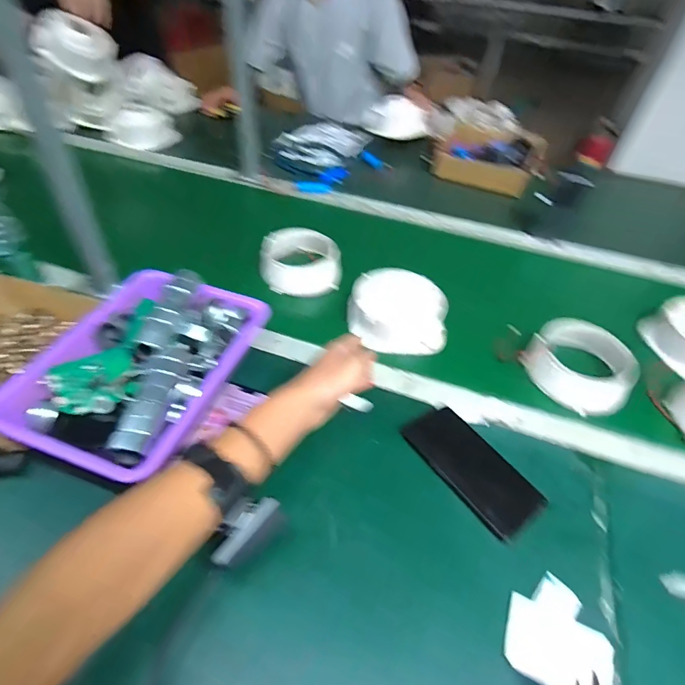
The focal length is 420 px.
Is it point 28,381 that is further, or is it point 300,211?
point 300,211

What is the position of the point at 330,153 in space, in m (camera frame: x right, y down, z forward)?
(-0.029, -0.443, 0.983)

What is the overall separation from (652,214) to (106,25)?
2.12 m

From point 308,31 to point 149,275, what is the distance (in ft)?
3.42

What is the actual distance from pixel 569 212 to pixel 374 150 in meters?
1.51

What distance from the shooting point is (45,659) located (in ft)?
0.85

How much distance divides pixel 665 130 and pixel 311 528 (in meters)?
2.46

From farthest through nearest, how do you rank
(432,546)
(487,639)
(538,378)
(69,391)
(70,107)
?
1. (70,107)
2. (538,378)
3. (69,391)
4. (432,546)
5. (487,639)

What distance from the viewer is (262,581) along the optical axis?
0.40 meters

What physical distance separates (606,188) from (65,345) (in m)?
2.25

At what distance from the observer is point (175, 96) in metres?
1.14

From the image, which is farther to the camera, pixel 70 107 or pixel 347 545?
pixel 70 107

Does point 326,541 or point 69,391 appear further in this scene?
point 69,391

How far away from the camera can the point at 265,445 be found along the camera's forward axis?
38.5 centimetres

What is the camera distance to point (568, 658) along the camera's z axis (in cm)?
36.4

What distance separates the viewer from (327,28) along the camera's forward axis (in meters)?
1.20

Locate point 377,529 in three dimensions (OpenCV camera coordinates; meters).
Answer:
(0.036, 0.193, 0.433)

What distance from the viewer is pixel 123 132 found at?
982 millimetres

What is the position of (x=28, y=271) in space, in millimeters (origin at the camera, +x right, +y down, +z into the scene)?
(-446, -101, 597)

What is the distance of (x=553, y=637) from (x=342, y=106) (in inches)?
56.80

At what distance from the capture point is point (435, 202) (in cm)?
113.8

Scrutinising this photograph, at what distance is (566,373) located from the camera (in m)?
0.56

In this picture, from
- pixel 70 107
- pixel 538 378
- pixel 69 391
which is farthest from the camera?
pixel 70 107
